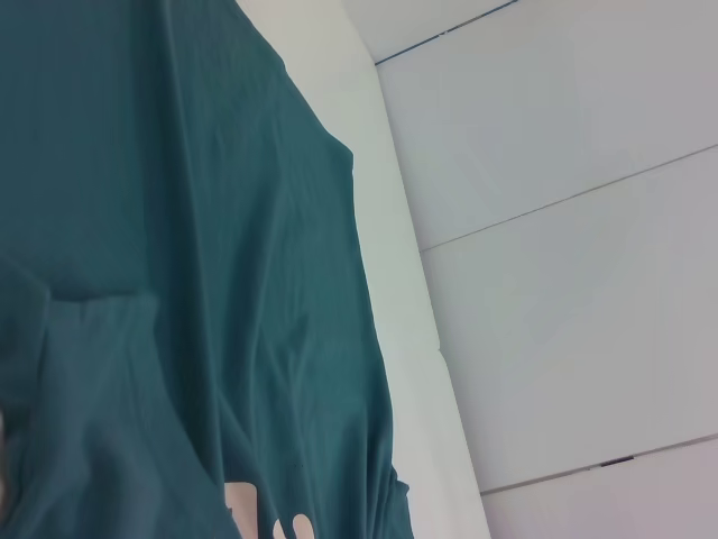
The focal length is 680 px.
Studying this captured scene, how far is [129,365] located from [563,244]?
828 millimetres

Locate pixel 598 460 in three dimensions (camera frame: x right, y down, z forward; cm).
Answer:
(32.2, 24.5, 90.2)

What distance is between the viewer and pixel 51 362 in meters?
0.23

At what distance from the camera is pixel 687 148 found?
3.244ft

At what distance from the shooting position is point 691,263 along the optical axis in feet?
3.07

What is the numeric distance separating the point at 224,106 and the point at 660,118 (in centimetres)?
74.8

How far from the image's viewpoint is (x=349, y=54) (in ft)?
3.48

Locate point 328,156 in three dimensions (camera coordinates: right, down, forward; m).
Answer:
(-0.026, -0.127, 0.740)

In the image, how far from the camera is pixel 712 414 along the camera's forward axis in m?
0.87

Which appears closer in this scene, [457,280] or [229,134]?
[229,134]

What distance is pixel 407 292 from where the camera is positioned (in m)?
0.92

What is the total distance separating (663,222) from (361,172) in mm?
437

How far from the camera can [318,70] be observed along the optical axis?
83.8 centimetres

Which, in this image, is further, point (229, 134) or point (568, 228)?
point (568, 228)

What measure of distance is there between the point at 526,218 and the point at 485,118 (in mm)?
197

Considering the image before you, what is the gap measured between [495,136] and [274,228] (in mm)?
691

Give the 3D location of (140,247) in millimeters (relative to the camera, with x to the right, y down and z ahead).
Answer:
(-109, -14, 355)

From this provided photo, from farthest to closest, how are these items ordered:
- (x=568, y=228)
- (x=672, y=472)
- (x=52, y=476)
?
(x=568, y=228) → (x=672, y=472) → (x=52, y=476)

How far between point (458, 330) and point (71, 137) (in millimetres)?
775

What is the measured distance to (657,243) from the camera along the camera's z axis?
0.96m

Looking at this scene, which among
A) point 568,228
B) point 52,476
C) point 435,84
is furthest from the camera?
point 435,84

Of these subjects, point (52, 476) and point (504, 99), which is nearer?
point (52, 476)

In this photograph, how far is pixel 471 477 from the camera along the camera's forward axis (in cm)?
90.4
